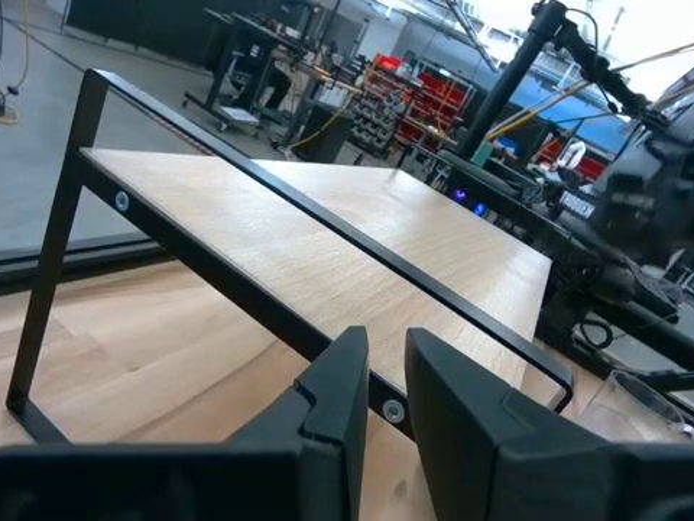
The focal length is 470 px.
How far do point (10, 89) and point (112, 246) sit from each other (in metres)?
2.483

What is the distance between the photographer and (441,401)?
0.255 ft

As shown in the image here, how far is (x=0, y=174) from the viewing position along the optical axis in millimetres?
1714

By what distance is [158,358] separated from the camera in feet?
1.225

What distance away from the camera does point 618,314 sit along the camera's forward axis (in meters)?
0.679

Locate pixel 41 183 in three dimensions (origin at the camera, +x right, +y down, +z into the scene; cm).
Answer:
(-117.4, -29.7, 178.4)

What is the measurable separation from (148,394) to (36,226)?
1538mm

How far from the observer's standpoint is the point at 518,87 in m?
1.056

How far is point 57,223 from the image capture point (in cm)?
22.7

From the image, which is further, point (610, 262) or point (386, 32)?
point (386, 32)

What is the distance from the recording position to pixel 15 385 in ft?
0.914

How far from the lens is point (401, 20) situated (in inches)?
149.11

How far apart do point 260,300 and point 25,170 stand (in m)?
2.075

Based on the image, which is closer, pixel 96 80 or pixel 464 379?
pixel 464 379

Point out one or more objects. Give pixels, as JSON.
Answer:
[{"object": "light-wood shelf", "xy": [356, 230]}]

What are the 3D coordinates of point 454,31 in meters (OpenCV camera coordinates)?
(0.843, -1.790, 3.662)

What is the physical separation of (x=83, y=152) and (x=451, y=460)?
0.214m

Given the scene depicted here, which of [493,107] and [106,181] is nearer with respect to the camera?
[106,181]
